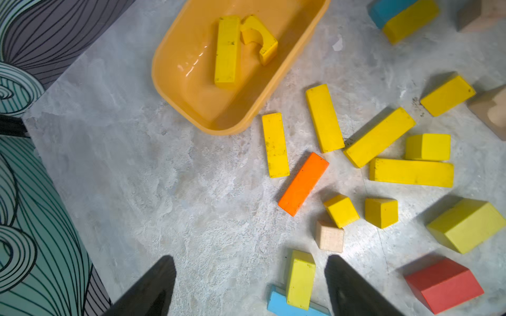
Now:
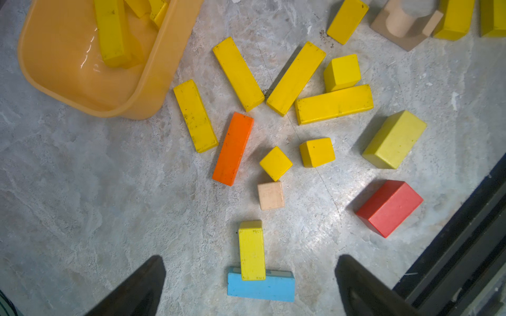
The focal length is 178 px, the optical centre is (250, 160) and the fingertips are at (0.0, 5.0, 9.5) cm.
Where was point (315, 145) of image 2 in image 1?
[387, 207]
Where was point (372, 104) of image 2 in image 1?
[451, 183]
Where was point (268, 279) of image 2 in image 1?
[309, 310]
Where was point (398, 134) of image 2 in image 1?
[475, 223]
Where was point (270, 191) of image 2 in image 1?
[332, 235]
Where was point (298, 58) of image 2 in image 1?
[387, 120]
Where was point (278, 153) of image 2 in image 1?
[349, 204]
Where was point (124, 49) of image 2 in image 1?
[234, 77]
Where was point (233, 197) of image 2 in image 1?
[291, 225]
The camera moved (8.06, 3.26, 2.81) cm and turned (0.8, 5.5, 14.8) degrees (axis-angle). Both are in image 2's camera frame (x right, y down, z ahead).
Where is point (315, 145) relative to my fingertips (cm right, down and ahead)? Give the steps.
Match in image 1: (387, 207)
Lens distortion: small
Corrected for the turn = (387, 207) rotated by (-0.8, -5.5, -14.8) degrees = (369, 174)
Shift in x = 369 − 315 = 54 px
Pixels from centre = 369 − 250 = 119 px
Depth = (focal length × move right − pixels from centre × move ahead) ÷ shift = (178 × 8.06 − 119 × 2.81) ÷ 54 = (1434.68 − 334.39) ÷ 54 = 1100.29 ÷ 54 = 20.4 cm
Right of the camera ≈ 7.6 cm
Down from the camera ≈ -1.6 cm
From the fingertips = (right, down, depth) − fingertips = (7.6, -1.6, 20.4) − (0.0, 5.0, 9.5) = (7.6, -6.6, 10.9) cm
Between the fingers? no
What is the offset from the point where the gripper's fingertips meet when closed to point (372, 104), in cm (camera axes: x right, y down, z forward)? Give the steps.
Match in image 1: (451, 183)
Lens distortion: small
Corrected for the turn = (451, 183) rotated by (-0.8, -5.5, -14.8) degrees = (416, 138)
Shift in x = 416 − 372 = 44 px
Pixels from centre = 416 − 250 = 166 px
Depth = (focal length × move right − pixels from centre × move ahead) ÷ shift = (178 × 8.06 − 166 × 2.81) ÷ 44 = (1434.68 − 466.46) ÷ 44 = 968.22 ÷ 44 = 22.0 cm
Right of the camera ≈ 15.2 cm
Down from the camera ≈ -6.5 cm
From the fingertips = (right, down, depth) − fingertips = (15.2, -6.5, 22.0) − (0.0, 5.0, 9.5) = (15.2, -11.5, 12.5) cm
Between the fingers? no
